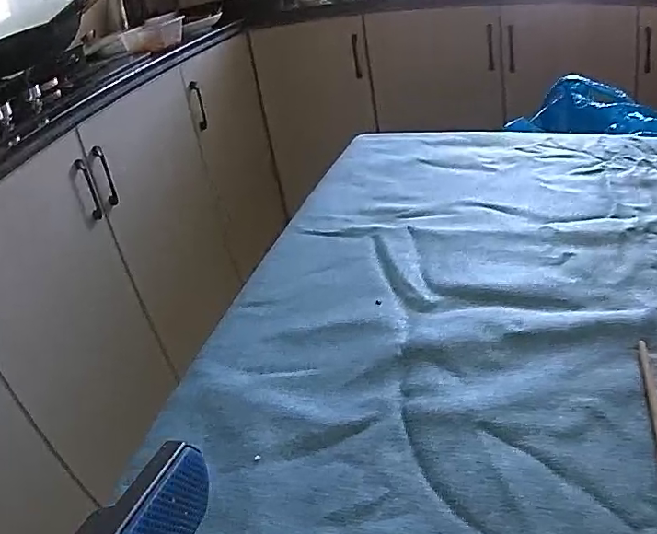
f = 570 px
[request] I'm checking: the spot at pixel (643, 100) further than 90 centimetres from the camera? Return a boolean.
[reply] true
